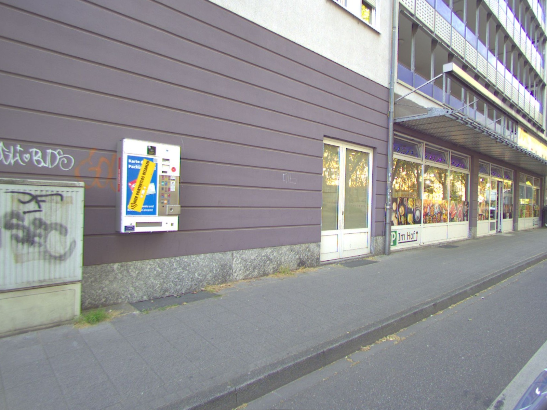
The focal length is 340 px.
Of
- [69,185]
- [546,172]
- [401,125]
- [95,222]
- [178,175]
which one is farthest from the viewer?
[546,172]

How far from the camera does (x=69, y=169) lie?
3721mm

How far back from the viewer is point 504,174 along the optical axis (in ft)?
50.2

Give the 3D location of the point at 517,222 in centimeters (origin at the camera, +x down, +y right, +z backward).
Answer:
(84, 1219, -1663)

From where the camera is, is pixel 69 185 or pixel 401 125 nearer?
pixel 69 185

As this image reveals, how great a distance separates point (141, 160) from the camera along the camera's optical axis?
3.95m

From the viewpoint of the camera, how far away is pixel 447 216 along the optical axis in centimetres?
1084

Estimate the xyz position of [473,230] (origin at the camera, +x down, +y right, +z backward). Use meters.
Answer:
(0.91, 7.42, -12.37)

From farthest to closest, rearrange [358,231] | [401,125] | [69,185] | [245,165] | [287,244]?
1. [401,125]
2. [358,231]
3. [287,244]
4. [245,165]
5. [69,185]

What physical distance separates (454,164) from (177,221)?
41.5 ft

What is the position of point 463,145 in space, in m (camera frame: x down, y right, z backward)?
(-1.95, 6.49, -11.35)

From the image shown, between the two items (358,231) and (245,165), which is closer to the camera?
(245,165)

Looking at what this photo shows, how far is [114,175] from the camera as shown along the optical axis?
13.1ft

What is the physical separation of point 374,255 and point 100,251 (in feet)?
18.6

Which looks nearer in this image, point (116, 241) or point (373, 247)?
point (116, 241)

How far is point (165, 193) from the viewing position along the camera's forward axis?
4.12 metres

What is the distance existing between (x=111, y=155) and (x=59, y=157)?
53 centimetres

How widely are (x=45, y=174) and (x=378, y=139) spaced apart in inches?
256

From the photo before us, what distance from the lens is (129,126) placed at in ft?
13.5

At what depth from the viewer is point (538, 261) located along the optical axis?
8.65m

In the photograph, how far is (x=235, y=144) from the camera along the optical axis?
202 inches

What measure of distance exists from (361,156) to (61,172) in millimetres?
5863

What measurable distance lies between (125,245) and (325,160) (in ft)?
13.5
